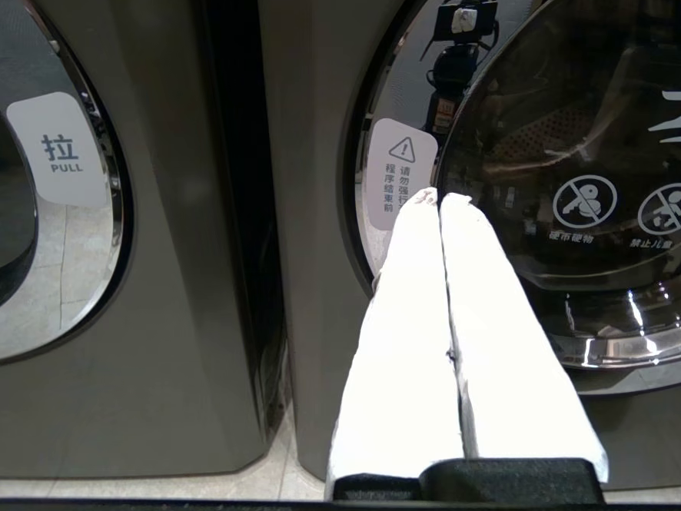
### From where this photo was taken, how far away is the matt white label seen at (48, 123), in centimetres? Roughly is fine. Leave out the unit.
38

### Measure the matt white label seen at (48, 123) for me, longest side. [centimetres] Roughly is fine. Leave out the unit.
9

